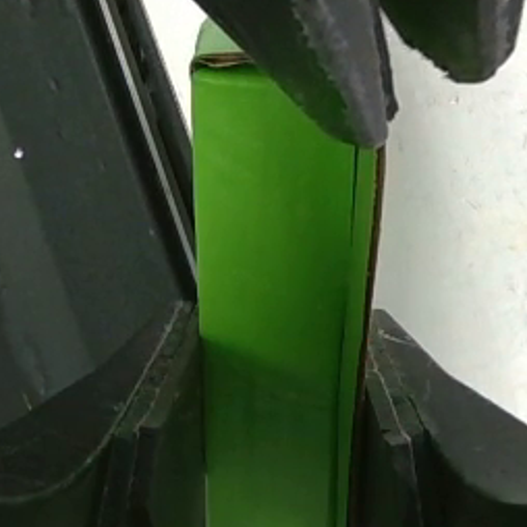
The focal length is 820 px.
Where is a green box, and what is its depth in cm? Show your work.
Pixel: (285, 193)
Edges: (206, 357), (362, 353)
Span in the image = √((362 - 206)² + (357 - 353)²) = 156 px
Physical span ≈ 2.4 cm
Depth = focal length · physical span / span in the image = 820 · 2.4 / 156 = 12.6 cm
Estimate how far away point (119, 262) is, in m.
0.266
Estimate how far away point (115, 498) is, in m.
0.079
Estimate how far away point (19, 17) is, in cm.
25.2
